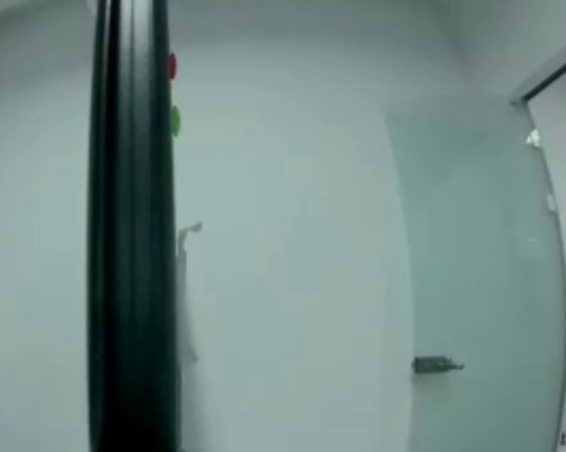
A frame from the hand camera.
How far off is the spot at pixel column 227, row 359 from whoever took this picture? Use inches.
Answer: 53.8 inches
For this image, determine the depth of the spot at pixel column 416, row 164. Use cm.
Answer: 178.1 centimetres
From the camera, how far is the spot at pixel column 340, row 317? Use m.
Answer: 1.529 metres
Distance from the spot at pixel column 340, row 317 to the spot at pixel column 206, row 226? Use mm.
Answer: 756 millimetres
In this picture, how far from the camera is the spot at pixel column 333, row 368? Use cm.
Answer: 146.6 centimetres
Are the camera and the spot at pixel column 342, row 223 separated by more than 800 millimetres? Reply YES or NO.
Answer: YES
